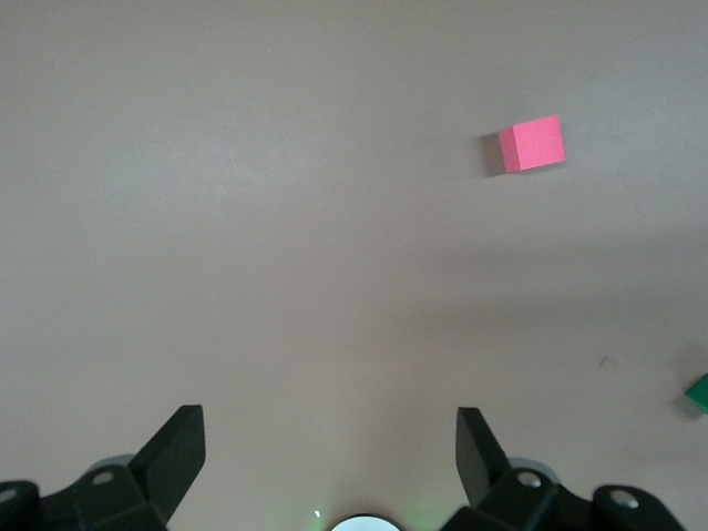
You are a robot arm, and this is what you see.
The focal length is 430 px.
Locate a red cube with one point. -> (531, 144)
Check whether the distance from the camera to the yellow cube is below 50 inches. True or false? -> Not in the image
